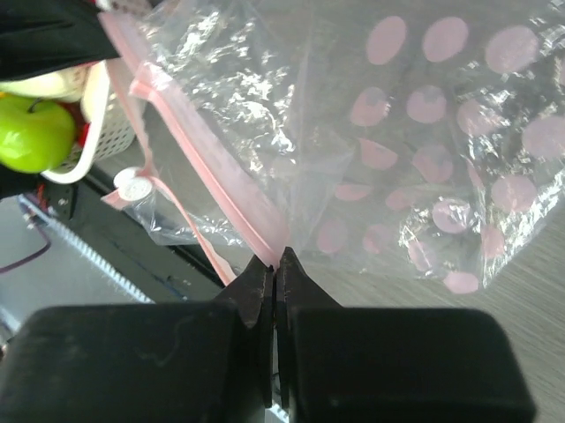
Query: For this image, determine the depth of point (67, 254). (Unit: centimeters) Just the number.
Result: 58.3
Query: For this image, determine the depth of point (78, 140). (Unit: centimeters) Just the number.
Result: 38.3
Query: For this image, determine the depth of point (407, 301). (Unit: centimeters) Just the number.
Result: 33.5
